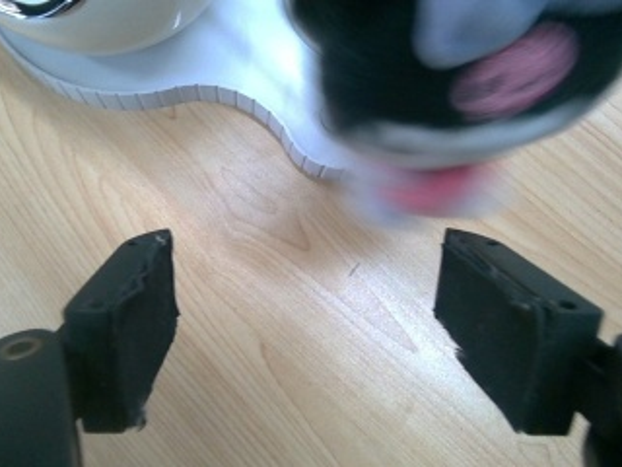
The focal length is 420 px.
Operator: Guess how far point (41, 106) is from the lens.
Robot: Looks like 21cm.
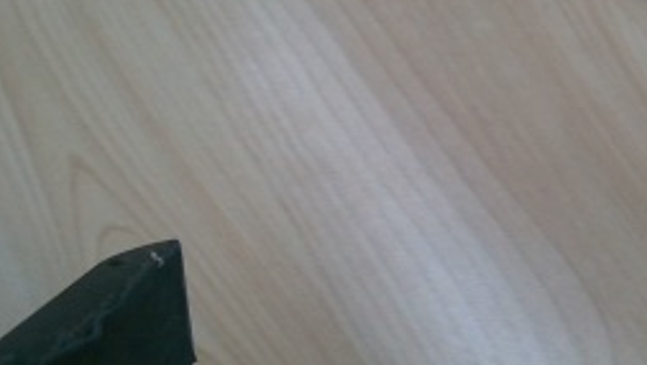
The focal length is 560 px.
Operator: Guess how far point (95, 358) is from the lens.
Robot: Looks like 7cm.
